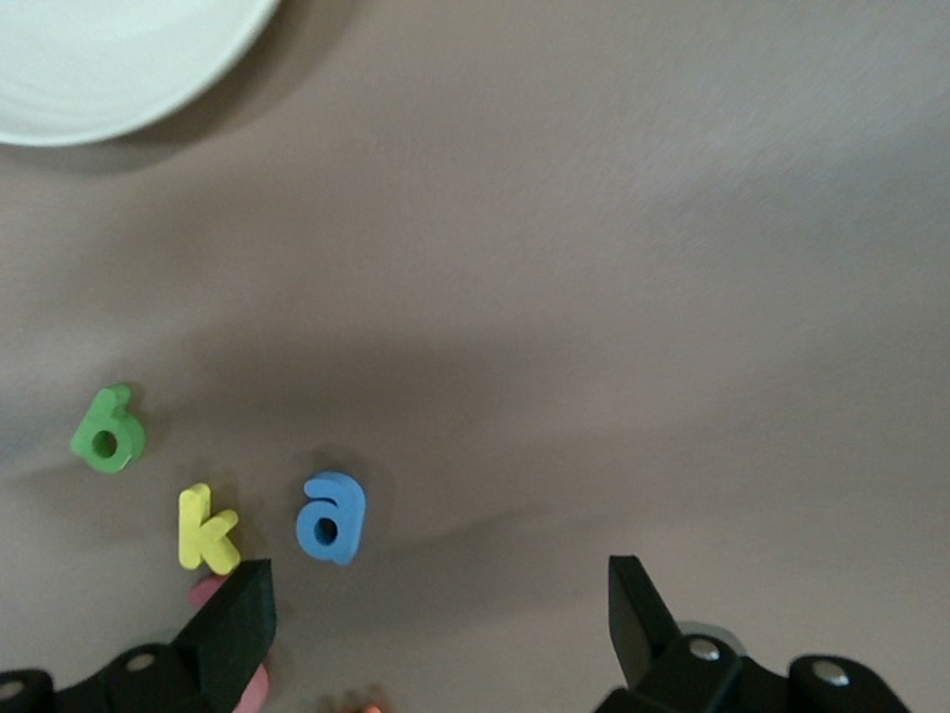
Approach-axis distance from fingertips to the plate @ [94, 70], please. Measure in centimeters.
5.5 cm
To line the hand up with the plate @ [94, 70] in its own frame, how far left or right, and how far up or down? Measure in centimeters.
12.3 cm to the left; 15.6 cm up
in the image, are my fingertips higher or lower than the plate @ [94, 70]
lower
